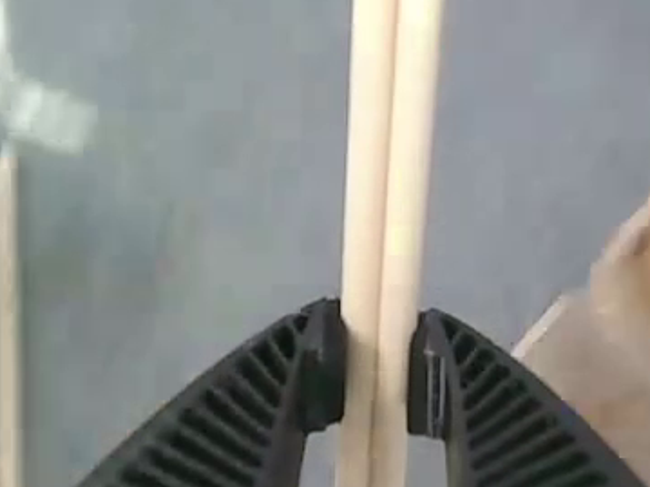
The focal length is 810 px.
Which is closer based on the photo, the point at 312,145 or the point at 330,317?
the point at 330,317

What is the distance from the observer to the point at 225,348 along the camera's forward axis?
13.22 inches

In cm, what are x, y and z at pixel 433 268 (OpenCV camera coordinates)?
(4.6, 1.1, 34.8)

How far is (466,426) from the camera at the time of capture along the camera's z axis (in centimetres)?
10.4

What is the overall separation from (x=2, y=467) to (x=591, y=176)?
26.6 centimetres

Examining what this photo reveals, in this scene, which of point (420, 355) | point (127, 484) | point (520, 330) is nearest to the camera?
point (127, 484)

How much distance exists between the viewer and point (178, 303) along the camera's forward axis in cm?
34.3

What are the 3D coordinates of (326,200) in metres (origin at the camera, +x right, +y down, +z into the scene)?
(0.001, -0.019, 0.360)

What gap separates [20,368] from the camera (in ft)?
1.095

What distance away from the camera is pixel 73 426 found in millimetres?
326

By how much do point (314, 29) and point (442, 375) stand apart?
307 millimetres

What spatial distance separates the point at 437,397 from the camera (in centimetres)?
11.5

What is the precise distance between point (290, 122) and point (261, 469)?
289 mm

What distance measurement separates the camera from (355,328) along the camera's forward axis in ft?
0.413

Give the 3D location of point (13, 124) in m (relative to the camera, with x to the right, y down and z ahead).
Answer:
(-0.133, -0.052, 0.373)

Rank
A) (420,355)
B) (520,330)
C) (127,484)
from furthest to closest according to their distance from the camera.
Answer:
(520,330)
(420,355)
(127,484)

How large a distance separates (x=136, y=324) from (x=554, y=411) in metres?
0.261

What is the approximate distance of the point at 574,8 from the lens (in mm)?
403

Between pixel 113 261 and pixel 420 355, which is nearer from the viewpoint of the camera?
pixel 420 355

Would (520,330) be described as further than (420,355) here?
Yes

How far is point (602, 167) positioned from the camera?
1.204 feet
